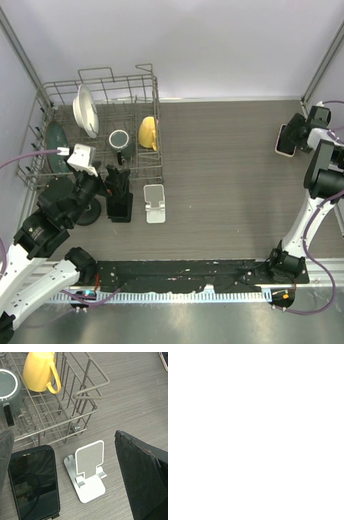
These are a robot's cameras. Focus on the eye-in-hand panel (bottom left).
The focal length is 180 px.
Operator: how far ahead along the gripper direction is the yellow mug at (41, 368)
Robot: Around 26.9 cm.
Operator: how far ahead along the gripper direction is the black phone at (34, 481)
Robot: Around 1.5 cm.
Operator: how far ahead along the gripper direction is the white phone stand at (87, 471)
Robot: Around 6.1 cm.
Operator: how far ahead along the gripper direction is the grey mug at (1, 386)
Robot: Around 20.0 cm.
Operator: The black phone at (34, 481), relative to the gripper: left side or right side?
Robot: Left.
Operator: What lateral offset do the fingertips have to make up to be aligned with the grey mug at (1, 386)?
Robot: Left by 13.3 cm.
